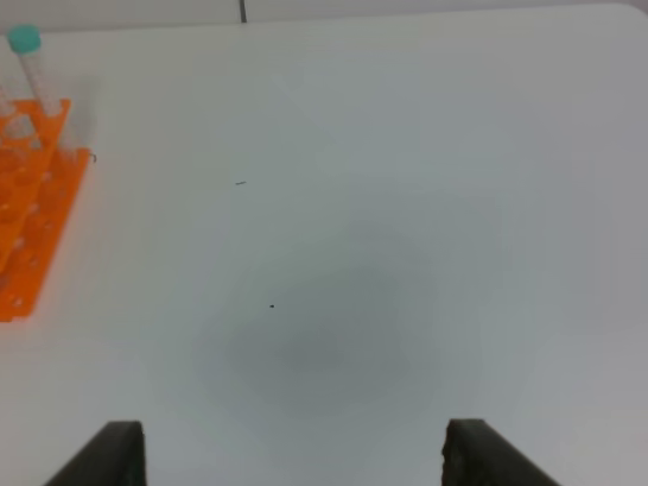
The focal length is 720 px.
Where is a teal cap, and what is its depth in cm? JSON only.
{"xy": [24, 38], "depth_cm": 49.0}
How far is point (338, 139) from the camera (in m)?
0.573
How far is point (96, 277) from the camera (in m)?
0.498
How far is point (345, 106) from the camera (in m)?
0.599
